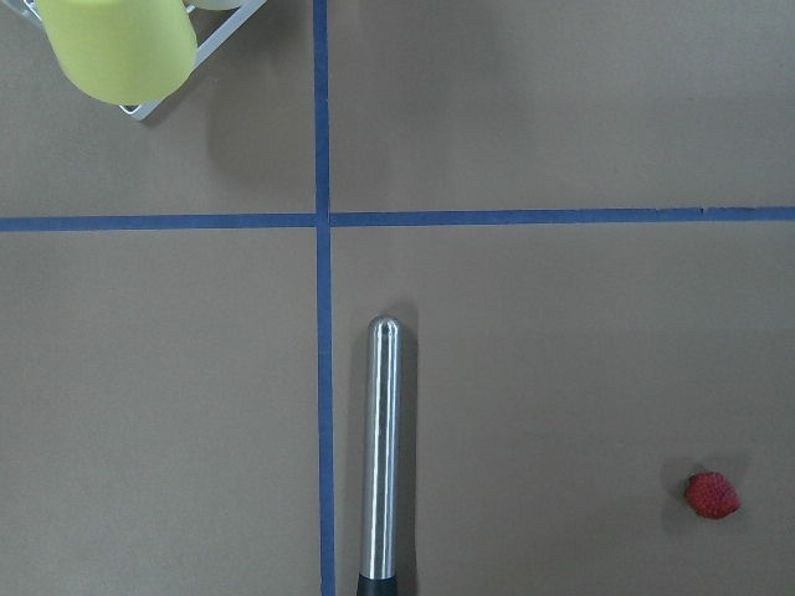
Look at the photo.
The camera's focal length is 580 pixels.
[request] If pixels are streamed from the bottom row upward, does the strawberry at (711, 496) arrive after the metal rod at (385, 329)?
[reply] no
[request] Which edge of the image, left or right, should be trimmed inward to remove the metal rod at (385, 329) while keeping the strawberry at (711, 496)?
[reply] left
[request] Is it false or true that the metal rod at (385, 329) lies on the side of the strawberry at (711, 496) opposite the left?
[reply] false
